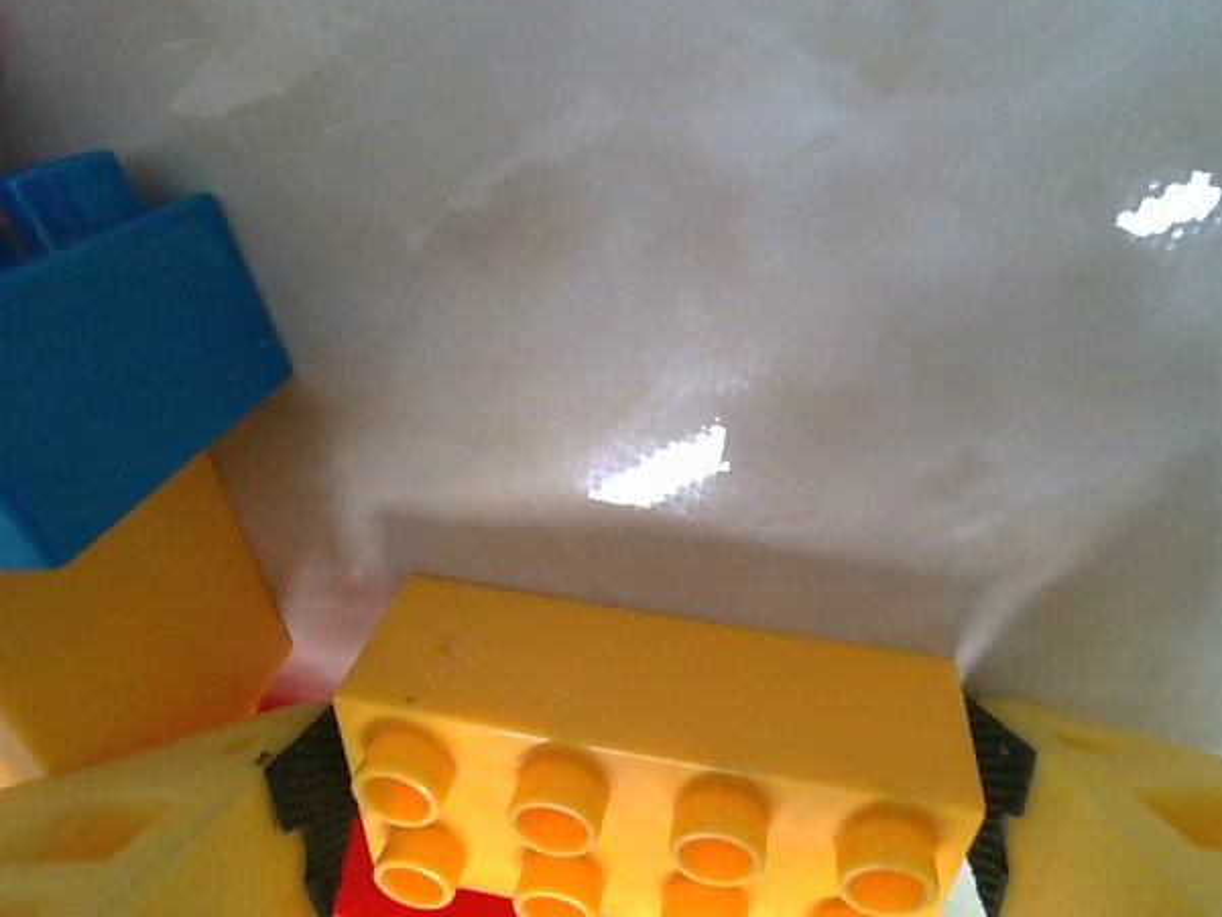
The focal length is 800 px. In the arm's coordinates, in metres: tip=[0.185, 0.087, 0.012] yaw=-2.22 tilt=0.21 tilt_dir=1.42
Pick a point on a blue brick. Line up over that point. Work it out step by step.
Blue brick: at (123, 369)
Spot straight below the gripper: (656, 739)
Error right in the picture ≈ -0.042 m
Error up in the picture ≈ 0.050 m
Picture right, in the arm's axes = (cos(yaw), sin(yaw)) = (cos(-2.22), sin(-2.22)) = (-0.605, -0.797)
Picture up, in the arm's axes = (-sin(yaw), cos(yaw)) = (0.797, -0.605)
Move = error right × picture right + error up × picture up = -0.042 × (-0.605, -0.797) + 0.050 × (0.797, -0.605) = (0.065, 0.003) m
New position = tip + move = (0.185, 0.087) + (0.065, 0.003) = (0.250, 0.090) m
Distance to move = √(0.065² + 0.003²) = 0.065 m
Lined up before moving (within 0.02 m)? 0.065 ≥ 0.02, so no
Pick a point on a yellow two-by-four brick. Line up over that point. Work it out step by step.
Yellow two-by-four brick: at (655, 722)
Spot straight below the gripper: (656, 739)
Error right in the picture ≈ 0.001 m
Error up in the picture ≈ 0.013 m
Picture right, in the arm's axes = (cos(yaw), sin(yaw)) = (cos(-2.22), sin(-2.22)) = (-0.605, -0.797)
Picture up, in the arm's axes = (-sin(yaw), cos(yaw)) = (0.797, -0.605)
Move = error right × picture right + error up × picture up = 0.001 × (-0.605, -0.797) + 0.013 × (0.797, -0.605) = (0.010, -0.009) m
New position = tip + move = (0.185, 0.087) + (0.010, -0.009) = (0.195, 0.078) m
Distance to move = √(0.010² + (-0.009)²) = 0.013 m
Lined up before moving (within 0.02 m)? 0.013 < 0.02, so yes
